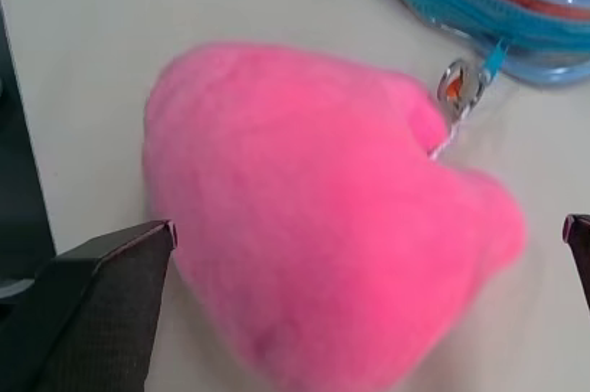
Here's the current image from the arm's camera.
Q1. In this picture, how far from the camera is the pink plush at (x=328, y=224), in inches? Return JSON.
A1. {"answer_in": 4.3}

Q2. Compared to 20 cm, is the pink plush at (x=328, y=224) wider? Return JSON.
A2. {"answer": false}

